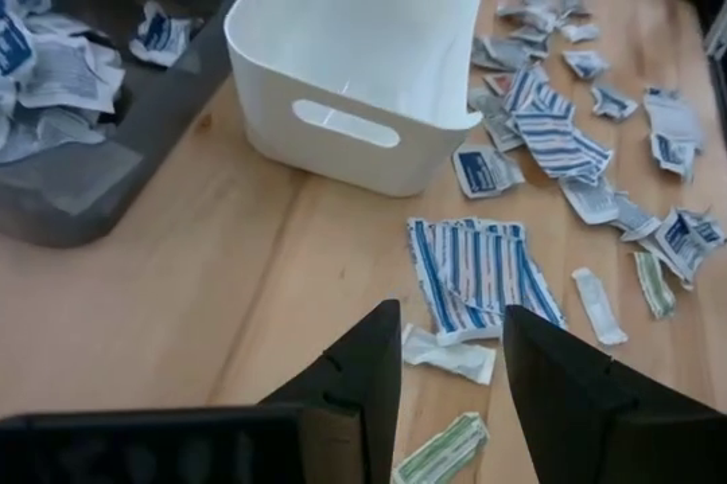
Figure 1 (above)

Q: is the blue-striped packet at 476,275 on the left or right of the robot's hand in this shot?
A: Right
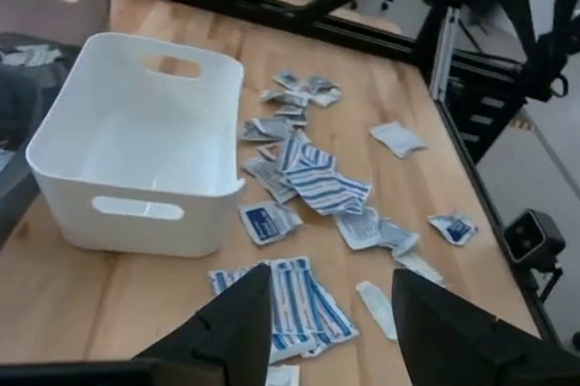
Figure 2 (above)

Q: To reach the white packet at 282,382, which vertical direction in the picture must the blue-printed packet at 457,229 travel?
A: Down
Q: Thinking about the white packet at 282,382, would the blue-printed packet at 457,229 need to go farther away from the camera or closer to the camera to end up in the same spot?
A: Closer
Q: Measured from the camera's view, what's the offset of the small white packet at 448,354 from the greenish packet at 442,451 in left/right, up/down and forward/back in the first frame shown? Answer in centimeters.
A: Right 0.5 centimetres, up 4.7 centimetres and forward 2.1 centimetres
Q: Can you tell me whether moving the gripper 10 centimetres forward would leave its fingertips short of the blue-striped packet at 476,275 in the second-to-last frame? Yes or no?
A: Yes
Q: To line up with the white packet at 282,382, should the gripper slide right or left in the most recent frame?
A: Left
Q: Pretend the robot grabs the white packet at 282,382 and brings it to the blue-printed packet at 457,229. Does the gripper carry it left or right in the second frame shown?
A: Right
